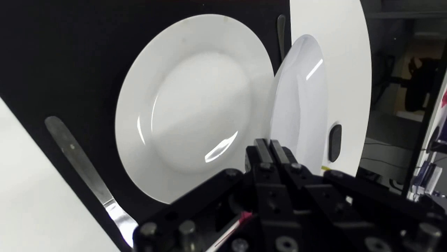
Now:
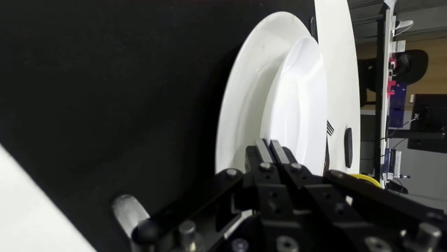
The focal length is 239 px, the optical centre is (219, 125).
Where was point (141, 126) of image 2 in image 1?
[71, 82]
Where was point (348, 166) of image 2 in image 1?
[331, 160]
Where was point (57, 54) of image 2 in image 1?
[15, 36]
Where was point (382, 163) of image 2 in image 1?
[415, 175]
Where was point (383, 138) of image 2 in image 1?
[424, 149]
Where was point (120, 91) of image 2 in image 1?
[56, 60]
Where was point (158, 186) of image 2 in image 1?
[82, 121]
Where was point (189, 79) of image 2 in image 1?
[115, 58]
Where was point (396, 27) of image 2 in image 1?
out of view
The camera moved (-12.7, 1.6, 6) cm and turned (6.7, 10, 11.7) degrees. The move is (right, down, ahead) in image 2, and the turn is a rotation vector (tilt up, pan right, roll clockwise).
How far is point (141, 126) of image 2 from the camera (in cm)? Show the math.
Same point in image 1: (71, 82)
Lens distortion: small
Corrected for the turn = (71, 82) rotated by (-6.7, -10, -11.7) degrees = (3, 146)
Disparity in x = 3 - 141 = -138 px
Pixels from centre = 3 - 219 = -216 px
Depth = (focal length * move right - pixels from centre * move ahead) / disparity = (239 * (-12.7) - (-216) * 6) / (-138) = (-3035.3 - (-1296)) / (-138) = -1739.3 / (-138) = 12.6 cm
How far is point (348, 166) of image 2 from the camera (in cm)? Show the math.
Same point in image 1: (331, 160)
Lens distortion: small
Corrected for the turn = (331, 160) rotated by (-6.7, -10, -11.7) degrees = (292, 167)
Disparity in x = 292 - 348 = -56 px
Pixels from centre = 292 - 219 = 73 px
Depth = (focal length * move right - pixels from centre * move ahead) / disparity = (239 * (-12.7) - 73 * 6) / (-56) = (-3035.3 - 438) / (-56) = -3473.3 / (-56) = 62.0 cm
